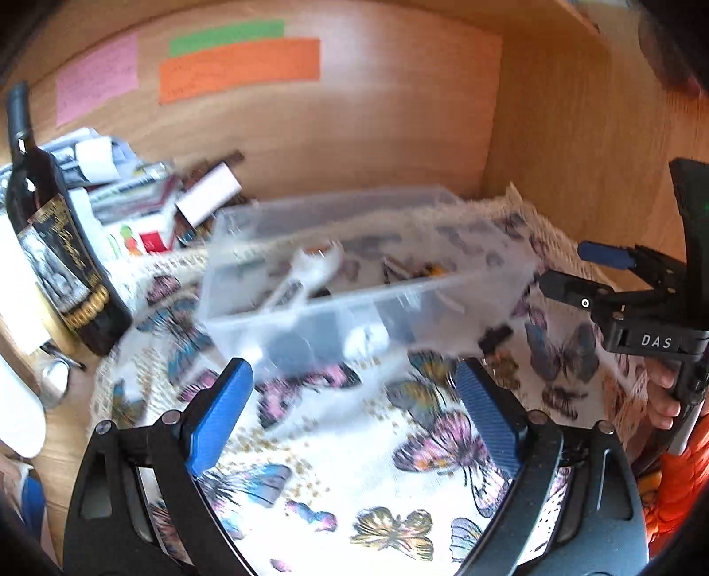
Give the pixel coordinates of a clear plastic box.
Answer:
(355, 284)

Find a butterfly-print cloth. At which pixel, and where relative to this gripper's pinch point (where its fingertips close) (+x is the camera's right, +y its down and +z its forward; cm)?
(355, 479), offset (0.1, 8.5, 0.7)

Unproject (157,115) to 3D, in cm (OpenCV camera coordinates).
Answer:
(-24.6, -21.3, 22.2)

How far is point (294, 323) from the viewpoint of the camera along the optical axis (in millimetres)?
155

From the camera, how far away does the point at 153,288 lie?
0.24m

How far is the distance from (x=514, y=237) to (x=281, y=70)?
0.41m

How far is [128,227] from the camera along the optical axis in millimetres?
200

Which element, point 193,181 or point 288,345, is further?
point 193,181

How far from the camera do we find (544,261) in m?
0.33

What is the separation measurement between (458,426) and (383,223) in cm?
26.6

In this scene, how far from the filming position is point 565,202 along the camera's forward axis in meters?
0.30

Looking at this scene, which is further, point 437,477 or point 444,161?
point 444,161

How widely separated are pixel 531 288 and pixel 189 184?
0.41 m

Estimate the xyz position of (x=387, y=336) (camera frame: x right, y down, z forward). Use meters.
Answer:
(0.024, 0.037, 0.197)

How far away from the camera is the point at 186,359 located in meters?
0.19

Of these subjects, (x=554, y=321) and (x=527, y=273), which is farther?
(x=554, y=321)

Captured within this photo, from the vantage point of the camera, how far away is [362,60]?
0.27 meters

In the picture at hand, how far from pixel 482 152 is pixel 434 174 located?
0.11 metres

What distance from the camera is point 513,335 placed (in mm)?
228

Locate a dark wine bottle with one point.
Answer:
(58,248)
